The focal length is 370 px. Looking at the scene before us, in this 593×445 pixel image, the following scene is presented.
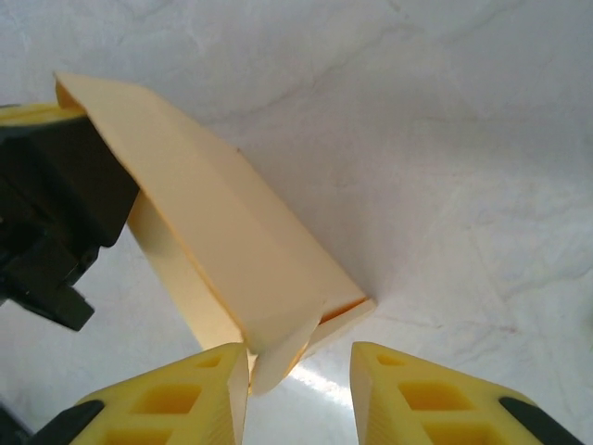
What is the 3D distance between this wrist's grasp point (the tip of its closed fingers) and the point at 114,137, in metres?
0.11

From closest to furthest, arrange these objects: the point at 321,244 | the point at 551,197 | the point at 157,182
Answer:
the point at 157,182 < the point at 551,197 < the point at 321,244

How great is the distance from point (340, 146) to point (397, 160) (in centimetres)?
3.8

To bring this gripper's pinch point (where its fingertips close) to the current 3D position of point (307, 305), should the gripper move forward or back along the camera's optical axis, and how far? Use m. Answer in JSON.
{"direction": "forward", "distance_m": 0.035}

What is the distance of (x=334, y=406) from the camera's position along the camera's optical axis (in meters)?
0.23

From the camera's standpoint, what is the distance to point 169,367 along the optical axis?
0.08 meters

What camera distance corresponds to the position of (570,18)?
7.20 inches

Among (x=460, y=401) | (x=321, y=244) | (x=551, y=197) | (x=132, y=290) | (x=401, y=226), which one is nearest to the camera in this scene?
(x=460, y=401)

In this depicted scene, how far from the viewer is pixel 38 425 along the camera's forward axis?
15.36 inches

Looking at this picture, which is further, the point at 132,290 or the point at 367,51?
the point at 132,290

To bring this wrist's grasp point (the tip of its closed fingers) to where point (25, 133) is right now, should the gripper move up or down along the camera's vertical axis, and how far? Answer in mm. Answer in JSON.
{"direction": "up", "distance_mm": 66}

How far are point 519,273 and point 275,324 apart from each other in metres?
0.15

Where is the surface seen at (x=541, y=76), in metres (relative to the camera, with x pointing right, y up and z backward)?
(0.130, 0.077, -0.188)

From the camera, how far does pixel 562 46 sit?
0.604ft

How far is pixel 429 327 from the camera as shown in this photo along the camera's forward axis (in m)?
0.21

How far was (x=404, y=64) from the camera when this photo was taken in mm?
221

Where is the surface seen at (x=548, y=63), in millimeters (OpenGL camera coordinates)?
(133, 83, -186)

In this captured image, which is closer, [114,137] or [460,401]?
[460,401]

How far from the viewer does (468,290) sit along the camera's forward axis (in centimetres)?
20.1

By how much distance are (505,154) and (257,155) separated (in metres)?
0.16

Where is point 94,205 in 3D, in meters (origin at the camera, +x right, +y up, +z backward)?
(-0.082, 0.008, -0.151)

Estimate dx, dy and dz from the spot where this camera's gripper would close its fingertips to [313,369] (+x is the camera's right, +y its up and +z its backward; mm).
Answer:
(13, -62, -150)

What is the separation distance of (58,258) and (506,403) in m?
0.14

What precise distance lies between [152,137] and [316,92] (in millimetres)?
132

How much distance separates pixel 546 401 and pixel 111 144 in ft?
0.77

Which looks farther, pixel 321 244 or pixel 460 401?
pixel 321 244

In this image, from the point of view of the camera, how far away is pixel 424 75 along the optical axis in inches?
8.46
